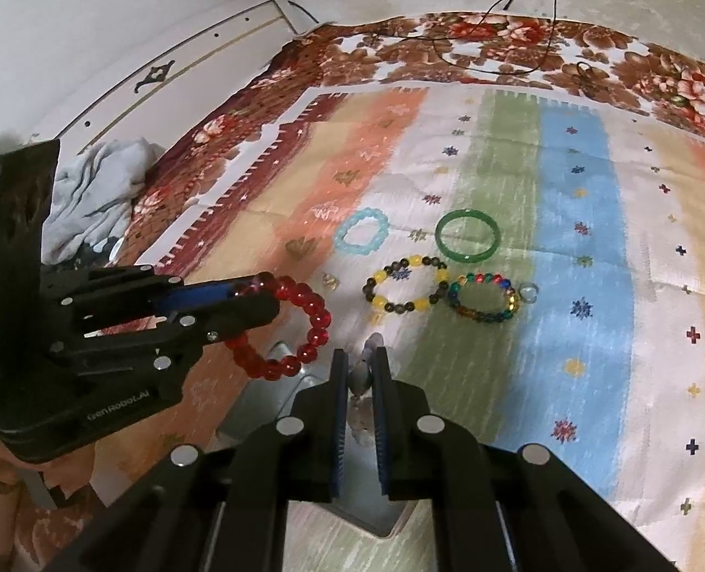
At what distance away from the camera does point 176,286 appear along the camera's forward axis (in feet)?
0.52

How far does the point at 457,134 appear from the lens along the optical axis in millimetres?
481

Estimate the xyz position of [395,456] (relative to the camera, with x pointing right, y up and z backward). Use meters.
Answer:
(0.010, -0.040, -0.073)

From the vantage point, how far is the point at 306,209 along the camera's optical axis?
1.485 ft

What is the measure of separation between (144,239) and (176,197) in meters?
0.11

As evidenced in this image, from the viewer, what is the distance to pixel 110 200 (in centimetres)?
52.6

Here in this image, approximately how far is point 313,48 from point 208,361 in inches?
37.97

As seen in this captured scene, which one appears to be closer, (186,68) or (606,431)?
(606,431)

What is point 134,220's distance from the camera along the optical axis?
0.56 meters

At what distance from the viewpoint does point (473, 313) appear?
30.3cm

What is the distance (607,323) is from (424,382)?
0.612 ft

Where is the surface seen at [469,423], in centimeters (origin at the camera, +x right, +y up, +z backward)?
(9.4, -11.1, -24.7)

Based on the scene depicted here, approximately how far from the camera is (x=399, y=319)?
0.32 meters

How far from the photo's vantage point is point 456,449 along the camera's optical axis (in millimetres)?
69

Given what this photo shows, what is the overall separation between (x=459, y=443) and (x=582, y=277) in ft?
1.00

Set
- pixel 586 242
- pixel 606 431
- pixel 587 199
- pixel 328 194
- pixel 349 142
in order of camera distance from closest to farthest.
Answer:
pixel 606 431 → pixel 586 242 → pixel 587 199 → pixel 328 194 → pixel 349 142

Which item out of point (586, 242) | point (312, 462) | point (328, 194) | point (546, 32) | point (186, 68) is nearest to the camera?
point (312, 462)

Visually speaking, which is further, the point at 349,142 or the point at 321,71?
the point at 321,71

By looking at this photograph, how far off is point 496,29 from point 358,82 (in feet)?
1.49

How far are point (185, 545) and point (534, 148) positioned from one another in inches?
21.47

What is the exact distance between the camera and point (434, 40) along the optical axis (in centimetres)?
72.0

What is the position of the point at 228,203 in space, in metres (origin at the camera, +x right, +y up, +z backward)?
(-0.203, 0.133, -0.517)

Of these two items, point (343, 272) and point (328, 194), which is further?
point (328, 194)
